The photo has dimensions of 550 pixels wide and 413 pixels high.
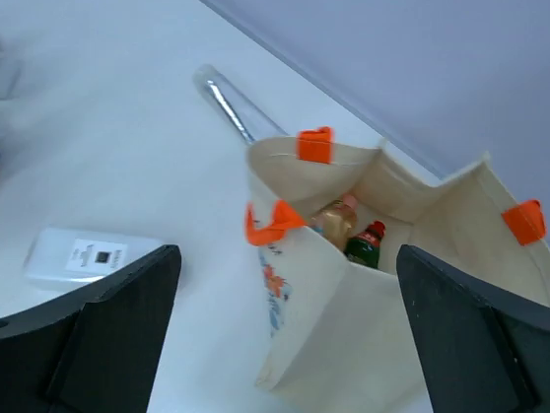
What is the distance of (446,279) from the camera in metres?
0.103

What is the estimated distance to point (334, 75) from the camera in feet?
2.374

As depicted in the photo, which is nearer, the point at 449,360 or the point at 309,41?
the point at 449,360

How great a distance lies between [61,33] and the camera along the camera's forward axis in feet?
2.380

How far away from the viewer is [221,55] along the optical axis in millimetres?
748

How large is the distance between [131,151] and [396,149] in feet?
1.510

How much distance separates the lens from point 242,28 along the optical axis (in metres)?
0.792

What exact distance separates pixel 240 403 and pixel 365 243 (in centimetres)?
26.9

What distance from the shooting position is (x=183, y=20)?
2.558 ft

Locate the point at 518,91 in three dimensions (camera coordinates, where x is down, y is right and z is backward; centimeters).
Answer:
(-15.8, 33.3, -50.8)

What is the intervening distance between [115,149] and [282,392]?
17.44 inches

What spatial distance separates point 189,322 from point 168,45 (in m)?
0.522

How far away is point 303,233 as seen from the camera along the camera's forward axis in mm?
352

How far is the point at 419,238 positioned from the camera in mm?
582

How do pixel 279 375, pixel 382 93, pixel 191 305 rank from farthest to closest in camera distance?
pixel 382 93, pixel 191 305, pixel 279 375

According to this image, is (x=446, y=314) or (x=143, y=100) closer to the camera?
(x=446, y=314)

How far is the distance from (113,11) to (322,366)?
75.6 cm

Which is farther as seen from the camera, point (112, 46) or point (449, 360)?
point (112, 46)

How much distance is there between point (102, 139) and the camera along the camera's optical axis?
0.632 meters

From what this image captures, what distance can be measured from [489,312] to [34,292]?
0.573 meters

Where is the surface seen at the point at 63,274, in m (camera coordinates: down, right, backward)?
(0.085, -0.263, -0.489)

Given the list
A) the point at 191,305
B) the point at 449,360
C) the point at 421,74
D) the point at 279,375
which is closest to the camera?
the point at 449,360

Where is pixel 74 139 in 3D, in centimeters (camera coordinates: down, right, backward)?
(-10.7, -32.0, -62.6)
